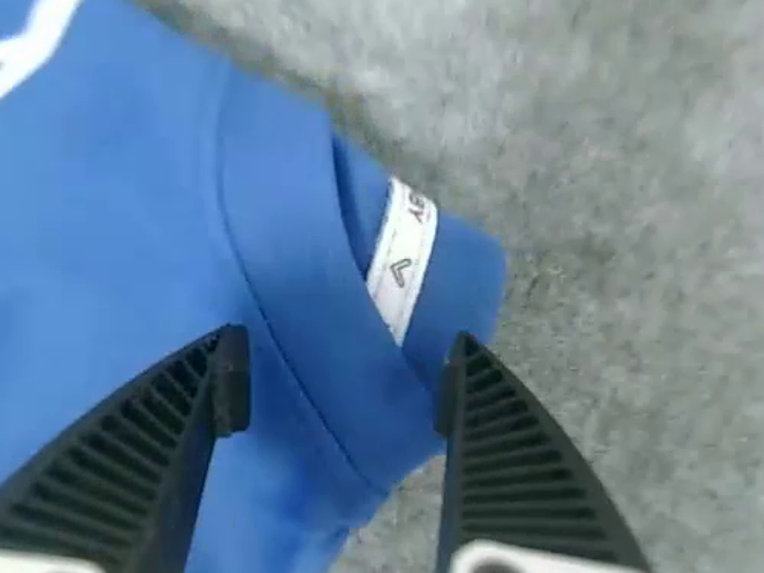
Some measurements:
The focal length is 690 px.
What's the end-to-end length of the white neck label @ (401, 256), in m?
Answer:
about 0.026 meters
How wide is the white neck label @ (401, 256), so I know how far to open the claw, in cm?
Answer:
about 1.1 centimeters
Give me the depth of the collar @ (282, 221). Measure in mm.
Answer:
about 134 millimeters
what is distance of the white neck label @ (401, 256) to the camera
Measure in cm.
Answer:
about 13.6 centimeters
